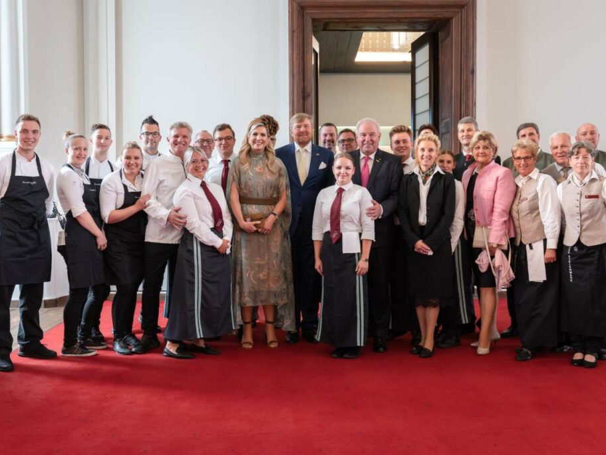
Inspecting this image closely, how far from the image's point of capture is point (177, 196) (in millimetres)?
3469

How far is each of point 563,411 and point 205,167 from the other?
2419 mm

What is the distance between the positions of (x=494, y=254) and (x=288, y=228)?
135 centimetres

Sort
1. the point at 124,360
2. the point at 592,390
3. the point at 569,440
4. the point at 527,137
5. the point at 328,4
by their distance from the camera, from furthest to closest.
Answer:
the point at 328,4, the point at 527,137, the point at 124,360, the point at 592,390, the point at 569,440

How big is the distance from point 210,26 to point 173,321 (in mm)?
3678

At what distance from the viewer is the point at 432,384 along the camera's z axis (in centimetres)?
295

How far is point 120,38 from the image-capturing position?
5.93 m

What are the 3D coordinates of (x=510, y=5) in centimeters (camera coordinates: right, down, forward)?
(220, -235, 589)

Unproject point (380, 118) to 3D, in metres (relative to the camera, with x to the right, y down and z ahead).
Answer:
(1.92, -2.68, 13.68)

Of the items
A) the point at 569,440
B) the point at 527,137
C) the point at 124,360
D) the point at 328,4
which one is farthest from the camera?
the point at 328,4

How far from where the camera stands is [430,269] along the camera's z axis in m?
3.49

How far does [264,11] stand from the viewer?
5937mm

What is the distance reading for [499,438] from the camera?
7.44 ft

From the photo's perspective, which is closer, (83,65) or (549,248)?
(549,248)

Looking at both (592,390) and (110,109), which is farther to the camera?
(110,109)

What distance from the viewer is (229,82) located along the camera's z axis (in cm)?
595

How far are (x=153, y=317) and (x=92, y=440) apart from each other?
1.47 m

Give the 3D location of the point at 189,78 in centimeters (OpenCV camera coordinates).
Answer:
(-122, -160, 594)

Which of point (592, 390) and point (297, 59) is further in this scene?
point (297, 59)

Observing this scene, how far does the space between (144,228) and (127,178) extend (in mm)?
340

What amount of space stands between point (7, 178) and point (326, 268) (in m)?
1.96

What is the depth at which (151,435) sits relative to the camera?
2.30 m

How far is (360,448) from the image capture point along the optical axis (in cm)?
218
